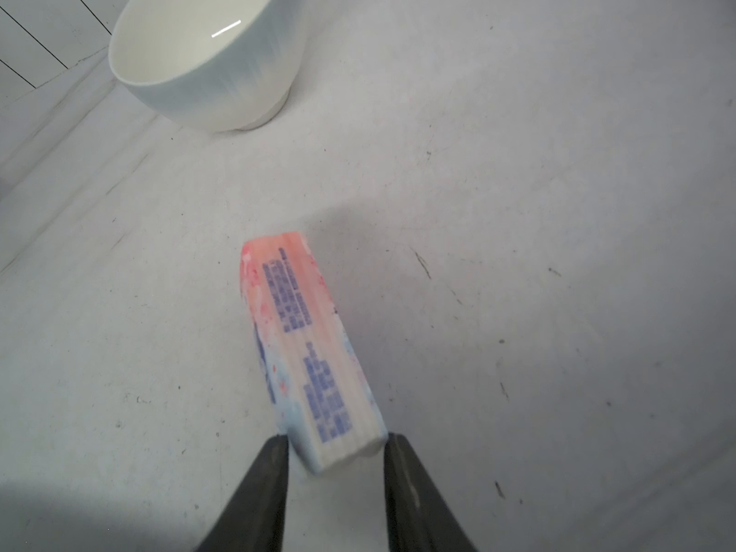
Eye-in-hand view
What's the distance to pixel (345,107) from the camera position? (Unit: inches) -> About 7.7 inches.
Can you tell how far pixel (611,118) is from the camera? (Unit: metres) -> About 0.154 metres.
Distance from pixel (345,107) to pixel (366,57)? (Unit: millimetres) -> About 39 millimetres.
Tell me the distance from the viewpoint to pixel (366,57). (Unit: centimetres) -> About 20.5 centimetres.
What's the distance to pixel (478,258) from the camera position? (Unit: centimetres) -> About 14.5 centimetres.
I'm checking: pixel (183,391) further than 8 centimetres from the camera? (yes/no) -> Yes.
